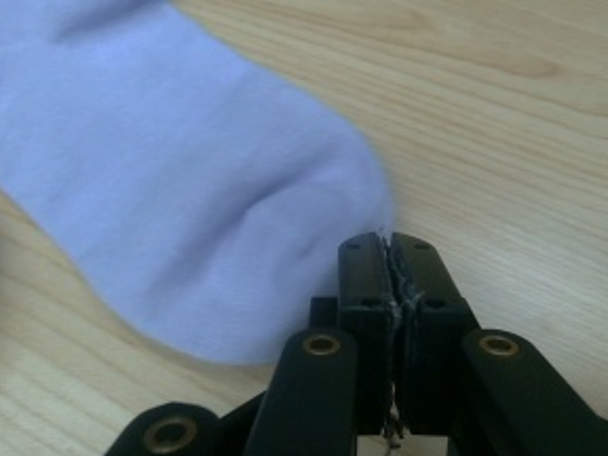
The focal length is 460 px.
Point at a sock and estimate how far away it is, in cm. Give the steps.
Location: (197, 180)
Edges: (43, 228), (209, 37)
Apparent size = √((209 − 43)² + (228 − 37)²) = 253 px
Real size ≈ 8.3 cm
Distance = focal length × real size ÷ apparent size = 460 × 8.3 ÷ 253 = 15.1 cm
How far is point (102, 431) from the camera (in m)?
0.118
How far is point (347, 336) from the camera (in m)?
0.073
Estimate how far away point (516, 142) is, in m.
0.149
